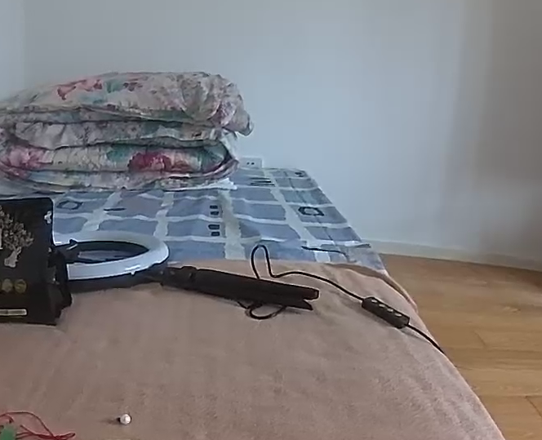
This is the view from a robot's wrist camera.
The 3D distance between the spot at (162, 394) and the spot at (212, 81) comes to 1.02 m.
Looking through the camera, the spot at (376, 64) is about 1.77 m away.
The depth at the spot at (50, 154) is 1.26 m.
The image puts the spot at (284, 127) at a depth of 1.80 m.
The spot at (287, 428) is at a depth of 0.40 m.
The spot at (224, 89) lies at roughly 1.32 m from the camera.
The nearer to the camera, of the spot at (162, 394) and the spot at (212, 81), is the spot at (162, 394).
